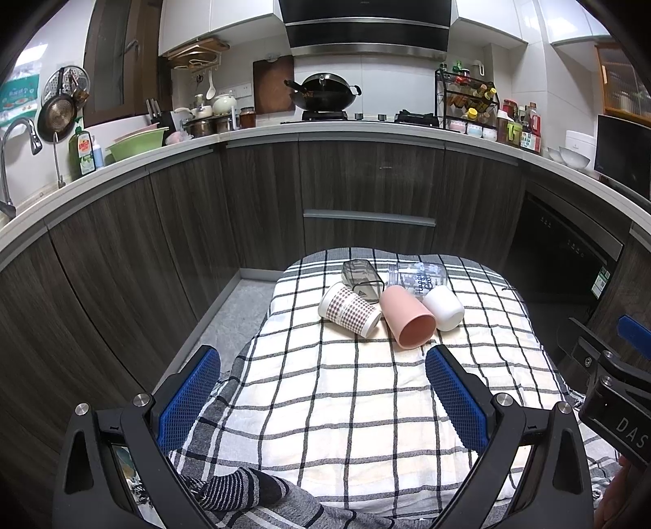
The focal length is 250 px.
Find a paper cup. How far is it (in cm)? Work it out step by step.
Position in the image: (340, 305)
Edge pixels: (324, 295), (373, 328)
Size in the image = √((373 - 324)² + (328 - 295)²) = 59 px
True size ≈ 9.9 cm
Distance from the camera = focal length · true size / size in the image = 250 · 9.9 / 59 = 41.9 cm
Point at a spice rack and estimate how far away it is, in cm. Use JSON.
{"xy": [444, 77], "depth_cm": 89.1}
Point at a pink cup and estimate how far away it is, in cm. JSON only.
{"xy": [405, 329], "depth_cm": 39.8}
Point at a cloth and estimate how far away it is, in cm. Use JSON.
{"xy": [328, 410], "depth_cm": 30.9}
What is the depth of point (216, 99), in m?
1.159
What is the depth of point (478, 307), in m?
0.462
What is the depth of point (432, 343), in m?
0.397
